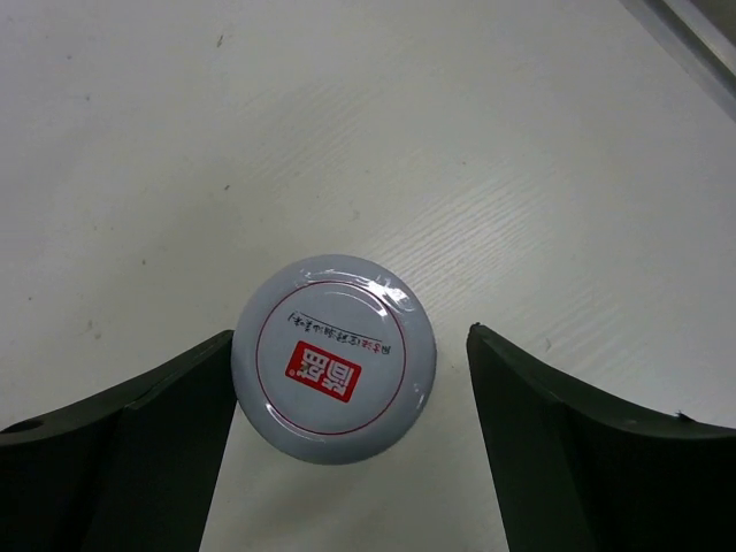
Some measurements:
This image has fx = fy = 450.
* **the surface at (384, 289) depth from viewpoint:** 134 mm
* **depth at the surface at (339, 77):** 251 mm
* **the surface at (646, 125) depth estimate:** 228 mm
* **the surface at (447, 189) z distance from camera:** 235 mm
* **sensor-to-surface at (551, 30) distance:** 243 mm
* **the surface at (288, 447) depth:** 132 mm
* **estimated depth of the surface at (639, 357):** 212 mm
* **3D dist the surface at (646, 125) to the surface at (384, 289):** 185 mm
